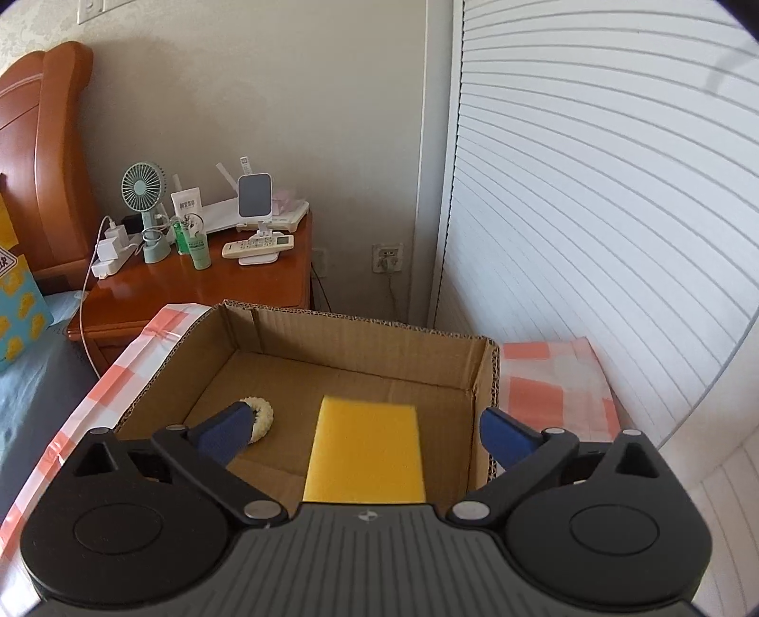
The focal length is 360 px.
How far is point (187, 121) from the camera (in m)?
0.645
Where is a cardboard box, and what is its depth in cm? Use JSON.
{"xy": [291, 359], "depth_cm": 33.8}
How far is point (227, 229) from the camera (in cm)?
72.4
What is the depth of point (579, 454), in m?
0.076
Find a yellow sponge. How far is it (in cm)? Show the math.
Location: (365, 455)
Edges: (312, 448), (421, 455)
Size in the image = sqrt((421 - 312)^2 + (455 - 448)^2) = 109 px
Real size ≈ 7.2 cm
Depth = focal length * real size / size in the image = 360 * 7.2 / 109 = 23.8 cm
